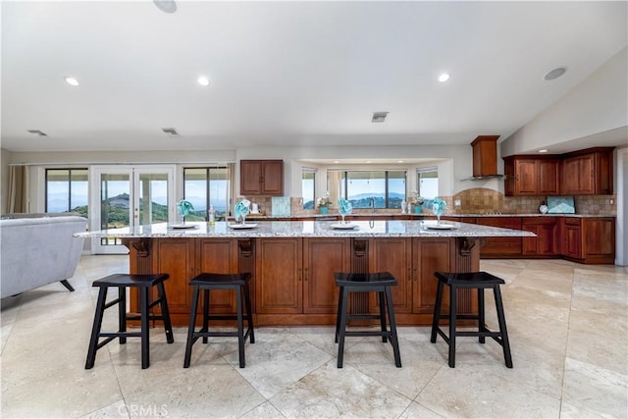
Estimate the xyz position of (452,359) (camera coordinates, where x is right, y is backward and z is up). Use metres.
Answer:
(0.96, -1.85, -1.04)

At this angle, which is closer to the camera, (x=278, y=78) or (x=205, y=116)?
(x=278, y=78)

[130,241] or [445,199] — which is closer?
[130,241]

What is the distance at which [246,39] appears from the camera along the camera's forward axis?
312 centimetres

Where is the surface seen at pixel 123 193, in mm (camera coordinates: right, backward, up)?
(-4270, -5996, 351)

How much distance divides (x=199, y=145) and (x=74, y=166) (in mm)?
2939

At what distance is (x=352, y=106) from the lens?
4.39m

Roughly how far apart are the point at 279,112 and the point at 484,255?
4.84 m

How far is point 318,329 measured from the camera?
2.41m

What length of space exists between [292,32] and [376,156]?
132 inches

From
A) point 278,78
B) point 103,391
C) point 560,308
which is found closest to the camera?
point 103,391

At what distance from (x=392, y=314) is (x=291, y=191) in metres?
4.35

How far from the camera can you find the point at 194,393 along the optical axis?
160cm

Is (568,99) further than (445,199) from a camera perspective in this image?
No

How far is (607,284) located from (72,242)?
7141mm

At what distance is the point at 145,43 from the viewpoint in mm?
3143

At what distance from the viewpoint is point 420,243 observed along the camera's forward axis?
7.91 feet

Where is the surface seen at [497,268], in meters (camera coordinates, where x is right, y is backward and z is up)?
(3.14, -4.60, -1.01)

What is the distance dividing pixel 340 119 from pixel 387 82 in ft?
3.65

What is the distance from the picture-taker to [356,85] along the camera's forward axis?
391 centimetres

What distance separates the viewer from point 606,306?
2891mm

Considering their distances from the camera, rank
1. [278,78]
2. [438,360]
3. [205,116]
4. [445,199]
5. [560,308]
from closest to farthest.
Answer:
[438,360]
[560,308]
[278,78]
[205,116]
[445,199]

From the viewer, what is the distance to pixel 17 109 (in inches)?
173
